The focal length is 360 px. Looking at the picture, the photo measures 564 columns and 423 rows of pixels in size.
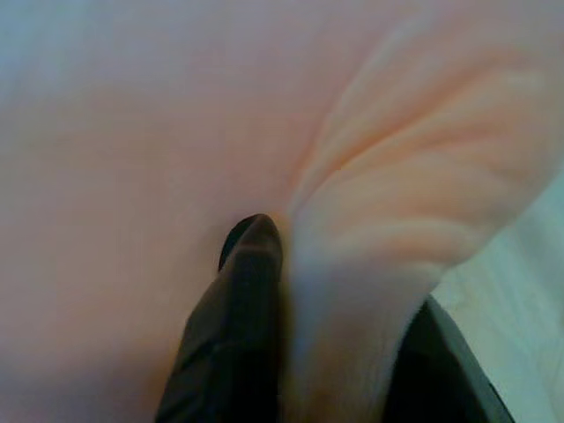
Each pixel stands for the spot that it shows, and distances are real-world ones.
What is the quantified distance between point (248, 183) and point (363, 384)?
6.4cm

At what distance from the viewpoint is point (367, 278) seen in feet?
0.214

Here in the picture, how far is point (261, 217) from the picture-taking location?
8.6 centimetres

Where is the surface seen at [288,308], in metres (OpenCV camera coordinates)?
(0.002, 0.020, 0.068)

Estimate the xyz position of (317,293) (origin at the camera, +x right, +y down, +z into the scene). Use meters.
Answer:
(0.007, 0.016, 0.066)

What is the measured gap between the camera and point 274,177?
0.104 metres

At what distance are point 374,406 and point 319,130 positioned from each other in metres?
0.070

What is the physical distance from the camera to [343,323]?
2.39 inches

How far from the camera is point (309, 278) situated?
69mm

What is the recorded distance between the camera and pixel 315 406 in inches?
2.34

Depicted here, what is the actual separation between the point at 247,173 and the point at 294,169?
1.4 cm

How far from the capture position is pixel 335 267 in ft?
0.224

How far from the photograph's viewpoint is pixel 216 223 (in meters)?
0.105
